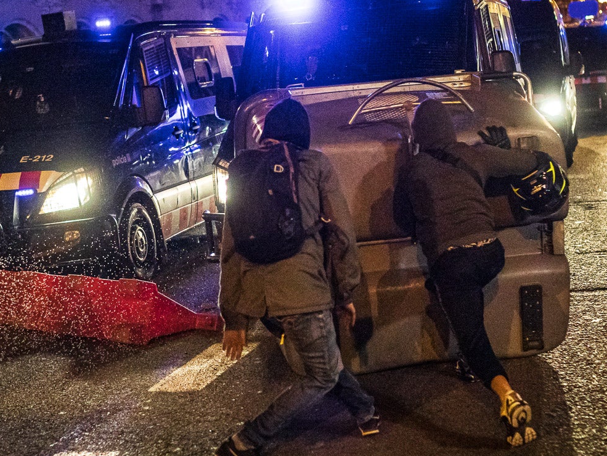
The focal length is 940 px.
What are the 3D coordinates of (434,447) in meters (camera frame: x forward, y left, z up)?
(4.56, -0.62, -1.04)

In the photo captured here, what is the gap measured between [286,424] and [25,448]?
55.8 inches

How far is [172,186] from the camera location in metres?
9.62

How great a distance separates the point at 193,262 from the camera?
31.8 feet

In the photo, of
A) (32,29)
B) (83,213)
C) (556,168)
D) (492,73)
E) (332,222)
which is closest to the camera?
(332,222)

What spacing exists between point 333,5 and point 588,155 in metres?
9.79

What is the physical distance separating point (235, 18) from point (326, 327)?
28494mm

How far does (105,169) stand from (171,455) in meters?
4.11

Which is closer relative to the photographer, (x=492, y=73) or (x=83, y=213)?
(x=492, y=73)

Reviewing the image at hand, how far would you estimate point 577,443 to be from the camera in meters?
4.51

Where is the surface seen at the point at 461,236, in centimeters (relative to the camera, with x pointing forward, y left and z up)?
(453, -74, -4)

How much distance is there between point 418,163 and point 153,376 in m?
2.42

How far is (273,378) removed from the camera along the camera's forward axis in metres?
5.78

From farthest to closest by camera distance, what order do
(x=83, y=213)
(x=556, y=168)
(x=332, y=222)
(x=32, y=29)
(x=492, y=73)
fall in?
(x=32, y=29) > (x=83, y=213) > (x=492, y=73) > (x=556, y=168) > (x=332, y=222)

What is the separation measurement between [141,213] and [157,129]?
90 centimetres

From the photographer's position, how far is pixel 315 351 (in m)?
4.17

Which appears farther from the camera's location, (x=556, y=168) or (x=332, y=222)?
(x=556, y=168)

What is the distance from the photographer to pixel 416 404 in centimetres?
516

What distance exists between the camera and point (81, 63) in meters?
9.11

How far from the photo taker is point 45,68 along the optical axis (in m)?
9.16

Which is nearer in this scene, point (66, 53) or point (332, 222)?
point (332, 222)

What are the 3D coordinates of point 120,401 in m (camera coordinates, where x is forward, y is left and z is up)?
(5.55, 1.09, -1.03)

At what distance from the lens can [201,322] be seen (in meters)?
6.91
